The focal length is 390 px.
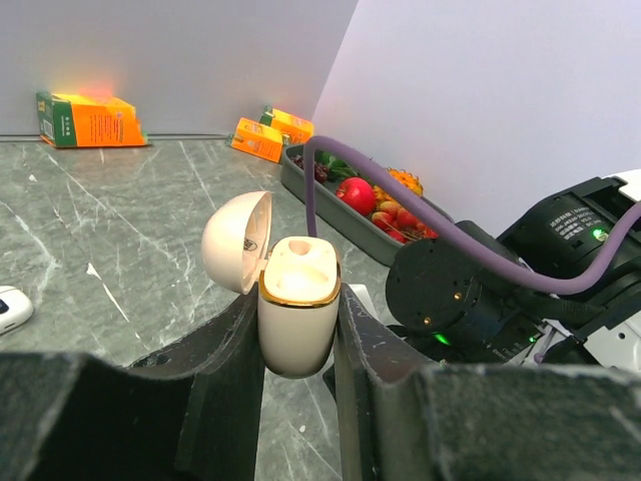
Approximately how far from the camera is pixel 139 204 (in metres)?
0.571

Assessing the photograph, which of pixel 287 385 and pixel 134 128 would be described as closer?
pixel 287 385

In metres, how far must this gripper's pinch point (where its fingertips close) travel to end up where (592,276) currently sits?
0.155

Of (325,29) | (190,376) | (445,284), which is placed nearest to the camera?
(190,376)

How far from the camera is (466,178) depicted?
79.9 centimetres

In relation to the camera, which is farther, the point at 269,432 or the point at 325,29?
the point at 325,29

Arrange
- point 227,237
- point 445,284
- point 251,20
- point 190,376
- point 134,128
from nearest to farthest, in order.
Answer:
point 190,376
point 227,237
point 445,284
point 134,128
point 251,20

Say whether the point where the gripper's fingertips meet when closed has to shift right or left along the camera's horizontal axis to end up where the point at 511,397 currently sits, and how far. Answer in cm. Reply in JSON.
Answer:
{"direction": "right", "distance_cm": 2.2}

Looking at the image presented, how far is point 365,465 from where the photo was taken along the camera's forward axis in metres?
0.063

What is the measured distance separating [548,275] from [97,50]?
70.1 cm

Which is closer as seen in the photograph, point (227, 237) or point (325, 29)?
point (227, 237)

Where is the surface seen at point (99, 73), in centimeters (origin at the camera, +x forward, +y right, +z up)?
(64.2, -36.3, 28.0)

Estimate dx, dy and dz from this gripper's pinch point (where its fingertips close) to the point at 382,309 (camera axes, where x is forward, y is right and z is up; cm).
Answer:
(44.8, 10.2, -8.3)

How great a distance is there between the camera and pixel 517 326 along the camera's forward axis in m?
0.254

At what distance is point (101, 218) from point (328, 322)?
0.509 meters

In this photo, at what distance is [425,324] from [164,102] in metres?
0.714

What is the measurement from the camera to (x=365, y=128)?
0.928m

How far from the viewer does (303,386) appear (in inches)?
17.12

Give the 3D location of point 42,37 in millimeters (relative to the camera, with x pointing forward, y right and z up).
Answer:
(560, -399, 296)

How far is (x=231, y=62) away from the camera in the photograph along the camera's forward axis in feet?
2.562

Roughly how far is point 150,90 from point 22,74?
7.68 inches

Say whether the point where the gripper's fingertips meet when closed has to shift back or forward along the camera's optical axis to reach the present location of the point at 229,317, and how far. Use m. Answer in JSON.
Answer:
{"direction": "back", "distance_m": 0.044}

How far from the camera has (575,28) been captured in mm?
635

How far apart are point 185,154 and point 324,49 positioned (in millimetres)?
417

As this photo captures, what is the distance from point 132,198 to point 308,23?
53.8 cm

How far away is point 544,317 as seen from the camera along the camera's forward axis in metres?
0.244

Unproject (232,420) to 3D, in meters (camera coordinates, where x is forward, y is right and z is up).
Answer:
(0.082, -0.018, -0.037)
